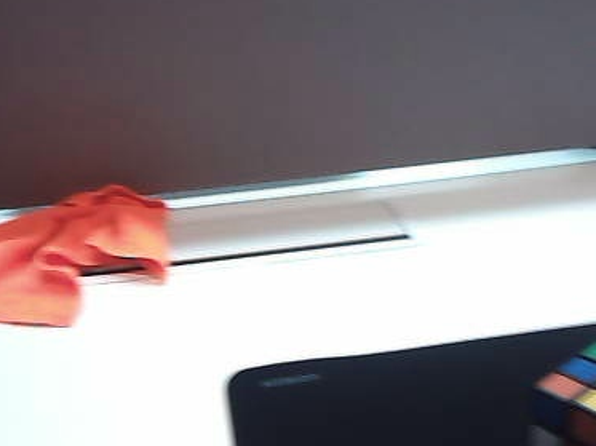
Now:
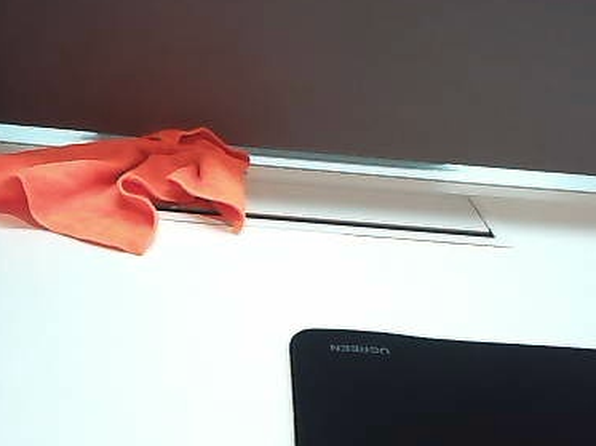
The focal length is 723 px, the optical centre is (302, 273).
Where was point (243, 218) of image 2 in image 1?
[166, 268]
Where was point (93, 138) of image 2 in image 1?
[8, 215]
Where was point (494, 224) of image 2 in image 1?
[409, 224]
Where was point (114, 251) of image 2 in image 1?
[43, 328]
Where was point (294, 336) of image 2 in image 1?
[229, 380]
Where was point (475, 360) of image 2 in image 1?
[400, 368]
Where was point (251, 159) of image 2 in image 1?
[168, 204]
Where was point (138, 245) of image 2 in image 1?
[65, 317]
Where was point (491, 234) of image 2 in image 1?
[406, 235]
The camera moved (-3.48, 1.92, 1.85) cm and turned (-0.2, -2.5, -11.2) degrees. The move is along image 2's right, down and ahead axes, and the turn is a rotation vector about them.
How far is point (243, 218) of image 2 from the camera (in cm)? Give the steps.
In image 1: (166, 268)
Lens distortion: small
Corrected for the turn = (166, 268) rotated by (0.2, 2.5, 11.2) degrees = (202, 242)
Disparity in x = 202 - 243 = -41 px
Pixels from centre = 202 - 302 = -100 px
Depth = (focal length * move right - pixels from centre * move ahead) / disparity = (723 * (-3.48) - (-100) * 1.85) / (-41) = (-2516.04 - (-185)) / (-41) = -2331.04 / (-41) = 56.9 cm
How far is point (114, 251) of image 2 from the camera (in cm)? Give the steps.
In image 1: (43, 328)
Lens distortion: small
Corrected for the turn = (43, 328) rotated by (0.2, 2.5, 11.2) degrees = (73, 277)
Disparity in x = 73 - 114 = -41 px
Pixels from centre = 73 - 302 = -229 px
Depth = (focal length * move right - pixels from centre * move ahead) / disparity = (723 * (-3.48) - (-229) * 1.85) / (-41) = (-2516.04 - (-423.65)) / (-41) = -2092.39 / (-41) = 51.0 cm
